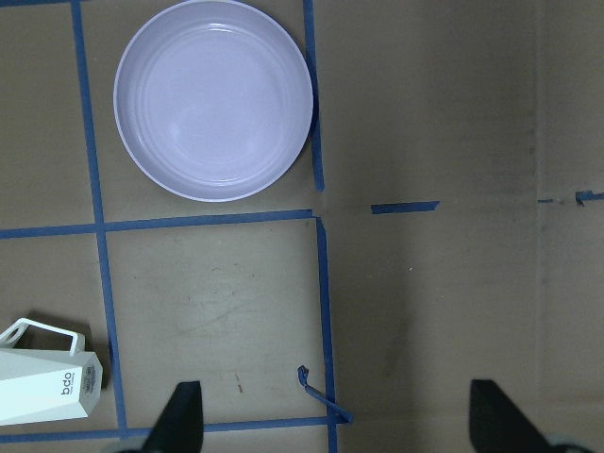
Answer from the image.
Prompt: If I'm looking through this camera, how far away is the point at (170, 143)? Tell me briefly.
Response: Relative to the camera, the point at (170, 143) sits at a depth of 46 centimeters.

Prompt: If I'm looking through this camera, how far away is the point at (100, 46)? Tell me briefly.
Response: Relative to the camera, the point at (100, 46) sits at a depth of 45 centimeters.

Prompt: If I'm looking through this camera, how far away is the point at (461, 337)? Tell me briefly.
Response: Relative to the camera, the point at (461, 337) sits at a depth of 49 centimeters.

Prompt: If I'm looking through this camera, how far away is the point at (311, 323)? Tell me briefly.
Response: Relative to the camera, the point at (311, 323) sits at a depth of 49 centimeters.

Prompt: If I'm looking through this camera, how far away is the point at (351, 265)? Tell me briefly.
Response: Relative to the camera, the point at (351, 265) sits at a depth of 48 centimeters.

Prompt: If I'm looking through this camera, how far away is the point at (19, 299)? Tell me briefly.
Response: Relative to the camera, the point at (19, 299) sits at a depth of 48 centimeters.

